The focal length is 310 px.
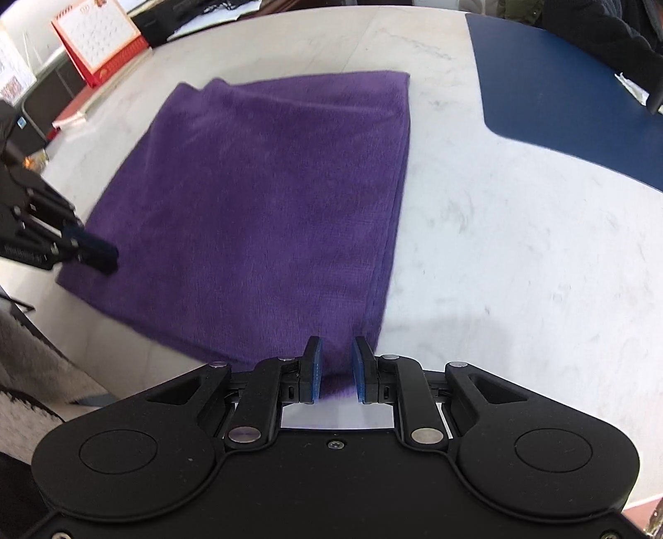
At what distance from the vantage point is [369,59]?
31.6 cm

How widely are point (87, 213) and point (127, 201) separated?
89mm

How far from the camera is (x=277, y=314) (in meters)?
0.190

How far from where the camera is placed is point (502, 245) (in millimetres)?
189

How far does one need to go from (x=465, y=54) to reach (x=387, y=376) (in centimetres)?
40.3

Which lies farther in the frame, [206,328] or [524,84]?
[524,84]

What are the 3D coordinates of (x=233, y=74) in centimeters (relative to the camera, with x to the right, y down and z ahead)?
(-14.7, -28.3, 35.7)

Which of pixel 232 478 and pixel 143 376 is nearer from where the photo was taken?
pixel 232 478

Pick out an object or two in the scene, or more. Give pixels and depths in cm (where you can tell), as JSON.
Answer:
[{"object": "blue mat", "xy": [572, 100], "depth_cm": 24.1}, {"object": "red-framed desk calendar", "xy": [100, 41]}, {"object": "pale marbled counter", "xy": [518, 248], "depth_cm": 18.6}]

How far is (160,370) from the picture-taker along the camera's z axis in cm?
18.9

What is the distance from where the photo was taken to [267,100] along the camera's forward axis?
0.293 m

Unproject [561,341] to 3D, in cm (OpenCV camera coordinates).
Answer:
(14.3, 4.3, 15.5)

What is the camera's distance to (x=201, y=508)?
3.4 cm

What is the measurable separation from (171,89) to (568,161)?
543 mm

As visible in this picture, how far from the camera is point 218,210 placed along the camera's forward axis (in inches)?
9.21

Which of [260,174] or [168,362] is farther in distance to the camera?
[260,174]

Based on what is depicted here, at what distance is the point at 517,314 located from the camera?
16.9 centimetres

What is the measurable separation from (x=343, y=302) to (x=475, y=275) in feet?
0.281
